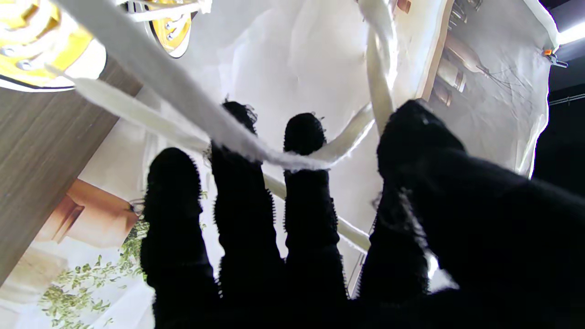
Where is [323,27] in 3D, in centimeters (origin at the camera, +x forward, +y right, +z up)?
(55.6, 7.5, 31.6)

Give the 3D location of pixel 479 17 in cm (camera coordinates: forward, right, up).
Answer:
(80.1, 61.5, 49.2)

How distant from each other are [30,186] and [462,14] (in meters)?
1.094

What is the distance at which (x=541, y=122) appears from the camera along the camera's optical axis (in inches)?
33.96

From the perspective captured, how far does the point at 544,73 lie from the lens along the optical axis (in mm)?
900

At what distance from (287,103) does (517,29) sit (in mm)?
948

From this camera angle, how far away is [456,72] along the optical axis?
75.3 cm

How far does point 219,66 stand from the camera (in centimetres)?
47.8

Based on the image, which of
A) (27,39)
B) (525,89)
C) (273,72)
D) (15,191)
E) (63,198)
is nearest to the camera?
(27,39)

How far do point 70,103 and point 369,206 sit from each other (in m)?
0.598

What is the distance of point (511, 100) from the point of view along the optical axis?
0.837 meters

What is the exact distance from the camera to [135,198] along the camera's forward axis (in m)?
0.411

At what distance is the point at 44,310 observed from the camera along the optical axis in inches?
13.76

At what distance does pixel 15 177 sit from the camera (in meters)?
0.254

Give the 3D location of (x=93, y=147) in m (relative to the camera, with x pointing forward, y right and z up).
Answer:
(0.375, -0.299, 0.032)

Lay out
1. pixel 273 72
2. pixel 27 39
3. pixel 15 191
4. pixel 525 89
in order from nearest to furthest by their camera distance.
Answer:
pixel 27 39
pixel 15 191
pixel 273 72
pixel 525 89

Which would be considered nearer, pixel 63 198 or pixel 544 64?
pixel 63 198

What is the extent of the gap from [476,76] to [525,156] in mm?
321

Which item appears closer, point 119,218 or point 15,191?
point 15,191

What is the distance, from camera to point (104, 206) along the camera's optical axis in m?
0.390

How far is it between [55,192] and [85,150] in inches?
2.69

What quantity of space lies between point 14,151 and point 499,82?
45.71 inches
